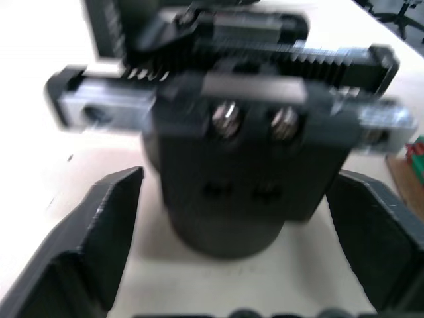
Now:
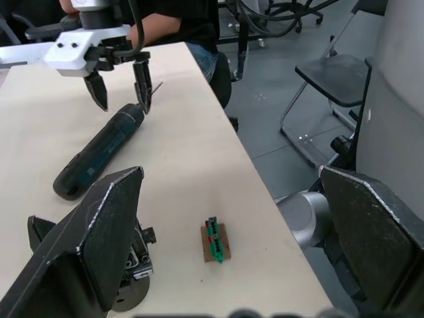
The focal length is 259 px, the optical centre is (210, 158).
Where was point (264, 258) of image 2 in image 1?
out of view
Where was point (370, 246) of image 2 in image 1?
on the gripper
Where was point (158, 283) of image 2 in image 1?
[294, 230]
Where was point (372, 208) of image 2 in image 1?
on the gripper
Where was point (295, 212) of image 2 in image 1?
out of view
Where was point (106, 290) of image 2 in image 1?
on the gripper
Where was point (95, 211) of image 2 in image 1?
on the gripper
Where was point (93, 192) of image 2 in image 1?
on the gripper
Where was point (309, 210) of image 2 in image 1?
out of view
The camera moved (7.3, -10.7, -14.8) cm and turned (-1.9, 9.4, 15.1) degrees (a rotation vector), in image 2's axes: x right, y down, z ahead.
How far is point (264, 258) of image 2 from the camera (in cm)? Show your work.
Match in image 1: out of view, so can't triangulate
Depth ≈ 26.6 cm
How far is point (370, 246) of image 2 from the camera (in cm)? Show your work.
Match in image 1: it moves with the camera, so can't triangulate
Depth ≈ 7.0 cm
